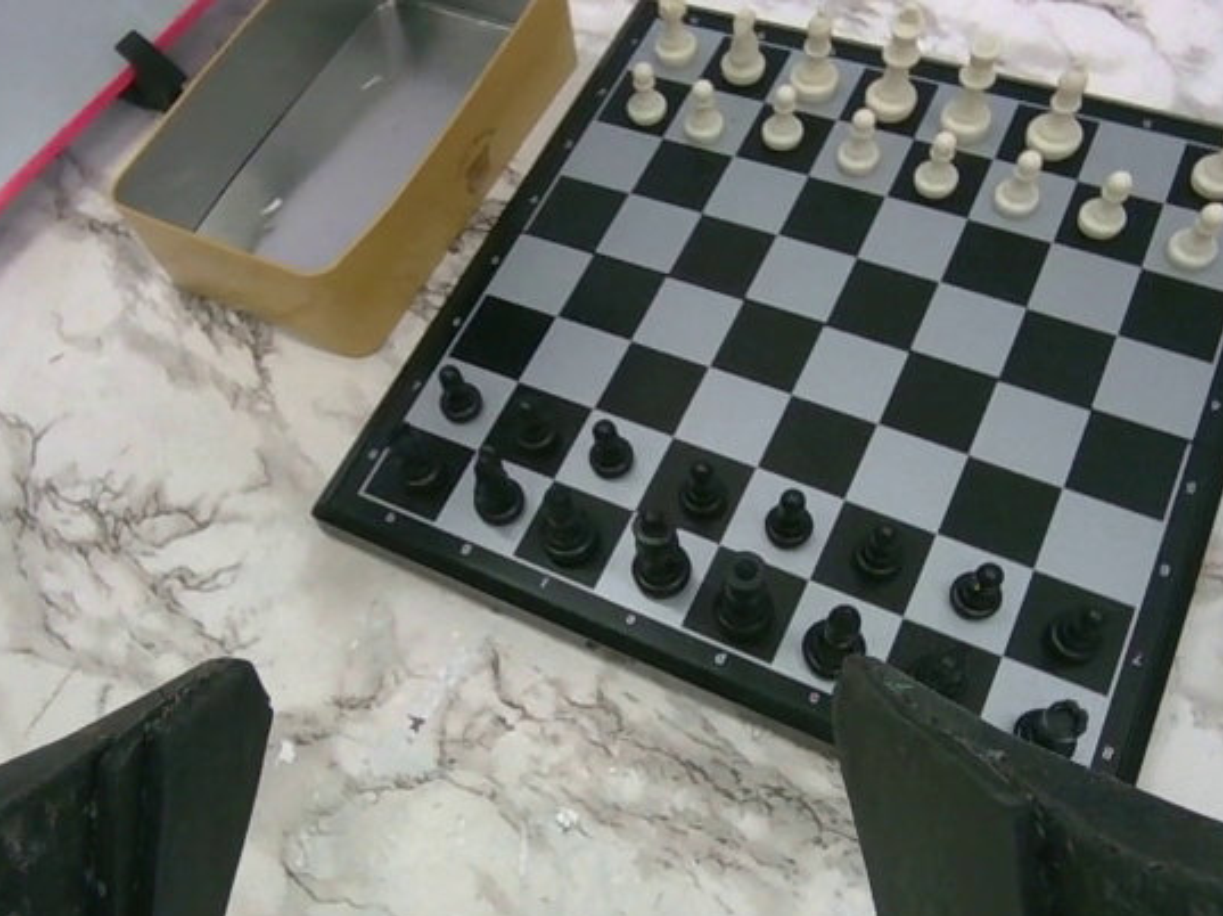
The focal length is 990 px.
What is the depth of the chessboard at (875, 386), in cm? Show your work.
Real size: about 28.1 cm
Opposite edges: (469, 264), (1222, 490)
Size in the image = sqrt((1222 - 469)^2 + (490 - 264)^2) = 786 px
Distance = focal length * real size / size in the image = 990 * 28.1 / 786 = 35.4 cm
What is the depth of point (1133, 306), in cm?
34.8
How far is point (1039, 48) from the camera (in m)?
0.42
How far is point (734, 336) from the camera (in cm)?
36.5
